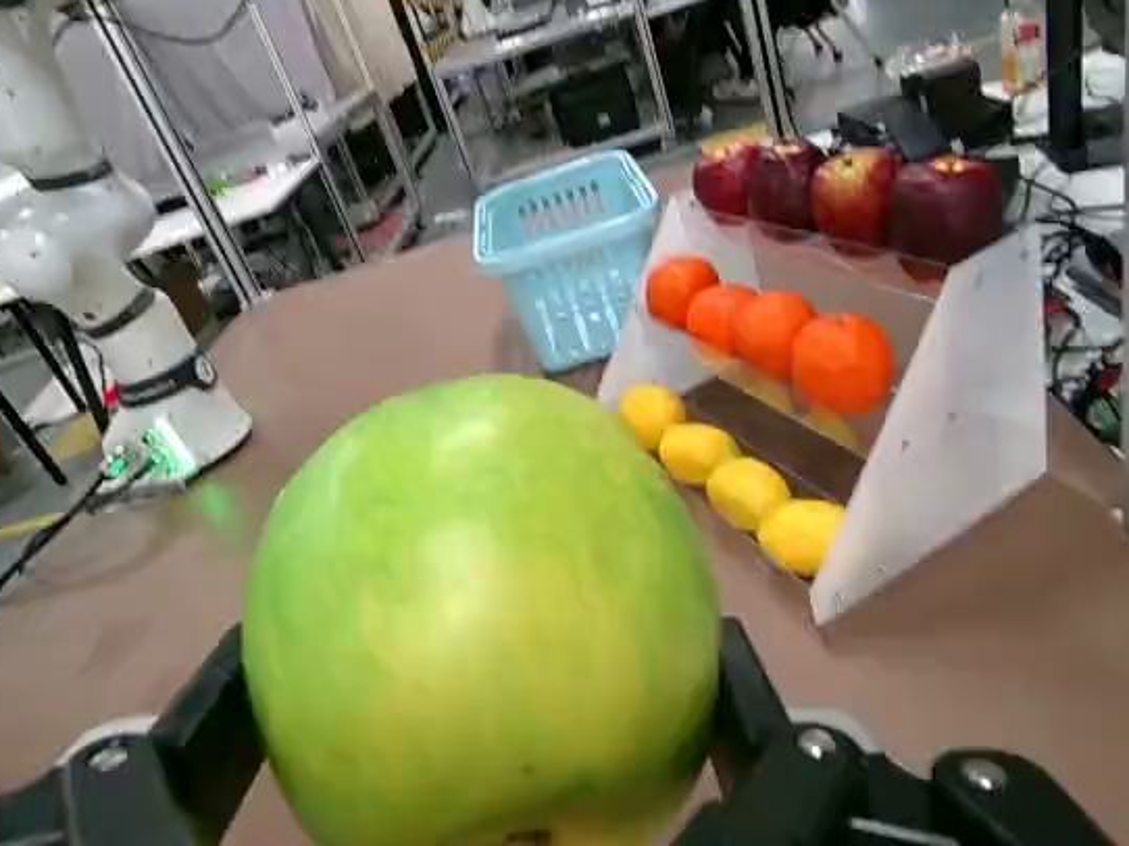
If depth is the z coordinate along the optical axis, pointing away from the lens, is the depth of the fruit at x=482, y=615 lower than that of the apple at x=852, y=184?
Yes

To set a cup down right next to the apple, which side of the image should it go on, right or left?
Right

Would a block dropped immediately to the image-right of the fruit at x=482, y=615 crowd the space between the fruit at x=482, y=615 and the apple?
Yes

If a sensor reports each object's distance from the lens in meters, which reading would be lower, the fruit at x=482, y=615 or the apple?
The fruit

